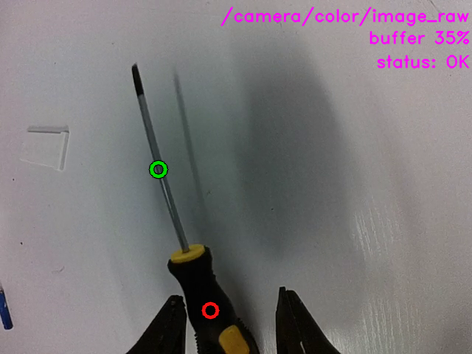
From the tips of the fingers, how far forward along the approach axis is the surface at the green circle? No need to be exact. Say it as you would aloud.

six centimetres

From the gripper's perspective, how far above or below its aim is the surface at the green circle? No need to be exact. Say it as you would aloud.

up: three centimetres

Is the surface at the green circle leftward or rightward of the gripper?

left

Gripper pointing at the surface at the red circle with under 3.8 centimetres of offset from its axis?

yep

